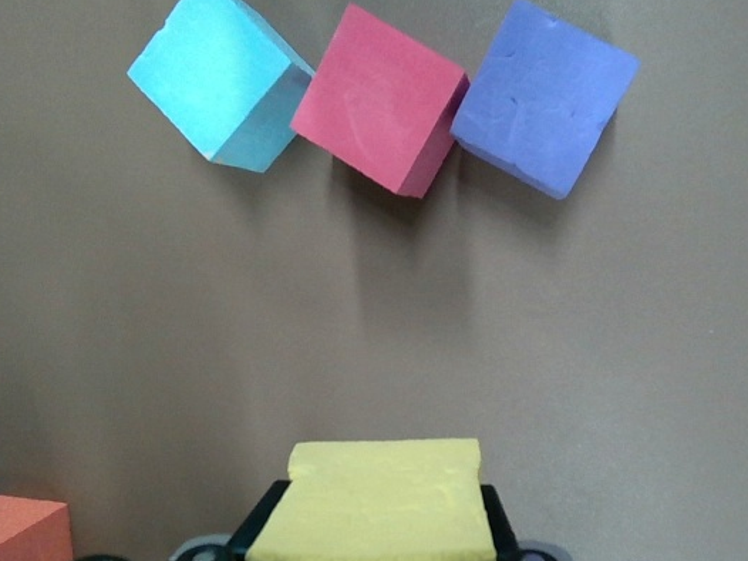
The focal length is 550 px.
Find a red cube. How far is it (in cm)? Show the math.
Position in the image: (380, 100)
Endpoints: (348, 165), (420, 42)
Size in pixels = √((420 − 348)² + (165 − 42)²) = 143 px
Actual size ≈ 6.0 cm
Distance = focal length × actual size / size in pixels = 550 × 6.0 / 143 = 23.1 cm
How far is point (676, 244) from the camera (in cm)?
28.3
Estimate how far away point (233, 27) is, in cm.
24.7
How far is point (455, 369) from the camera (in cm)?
31.6
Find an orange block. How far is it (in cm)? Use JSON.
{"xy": [9, 551], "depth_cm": 34.3}
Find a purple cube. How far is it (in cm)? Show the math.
Position in the image: (546, 96)
Endpoints: (481, 68), (602, 131)
Size in pixels = √((602 − 481)² + (131 − 68)²) = 136 px
Actual size ≈ 5.7 cm
Distance = focal length × actual size / size in pixels = 550 × 5.7 / 136 = 23.1 cm
